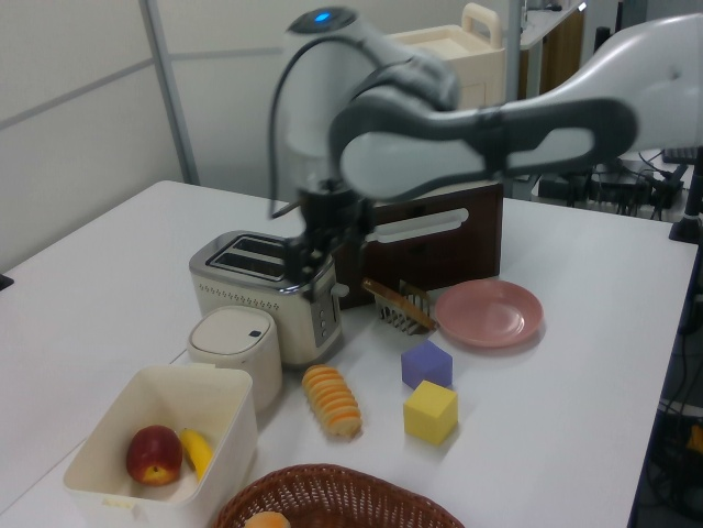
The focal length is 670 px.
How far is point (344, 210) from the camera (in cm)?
76.1
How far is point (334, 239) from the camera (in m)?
0.798
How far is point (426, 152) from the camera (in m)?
0.571
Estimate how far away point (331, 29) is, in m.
0.624
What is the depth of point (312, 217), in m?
0.770
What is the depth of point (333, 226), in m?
0.770
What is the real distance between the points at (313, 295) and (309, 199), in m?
0.135
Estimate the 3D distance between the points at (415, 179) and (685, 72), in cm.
23.0
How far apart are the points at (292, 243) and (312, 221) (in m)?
0.034
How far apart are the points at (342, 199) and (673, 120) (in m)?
0.343
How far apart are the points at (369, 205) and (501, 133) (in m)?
0.307
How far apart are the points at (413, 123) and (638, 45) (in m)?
0.193
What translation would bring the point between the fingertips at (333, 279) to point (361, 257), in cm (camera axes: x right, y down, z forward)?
3.8, -2.9, 1.0
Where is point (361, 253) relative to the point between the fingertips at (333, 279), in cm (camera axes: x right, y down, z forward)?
3.7, -3.5, 0.5
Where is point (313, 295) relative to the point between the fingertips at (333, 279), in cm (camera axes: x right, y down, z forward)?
-2.3, 1.8, -4.3
